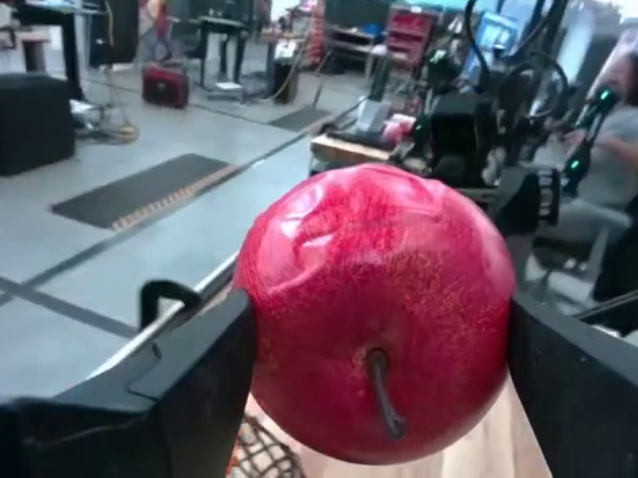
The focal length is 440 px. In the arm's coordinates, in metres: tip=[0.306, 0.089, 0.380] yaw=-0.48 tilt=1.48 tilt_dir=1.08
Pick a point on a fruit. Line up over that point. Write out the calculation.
Fruit: pixel (377, 313)
Where the gripper would land: (388, 314)
Error right in the picture ≈ -0.005 m
Error up in the picture ≈ -0.012 m
Picture right, in the arm's axes = (cos(yaw), sin(yaw)) = (cos(-0.48), sin(-0.48)) = (0.887, -0.462)
Picture up, in the arm's axes = (-sin(yaw), cos(yaw)) = (0.462, 0.887)
Move = error right * picture right + error up * picture up = -0.005 * (0.887, -0.462) + (-0.012) * (0.462, 0.887) = (-0.010, -0.008) m
Target = tip + move = (0.306, 0.089) + (-0.010, -0.008) = (0.296, 0.081) m
Length of the move = sqrt((-0.010)^2 + (-0.008)^2) = 0.013 m
Lined up before the move (within 0.02 m)? 0.013 < 0.02, so yes
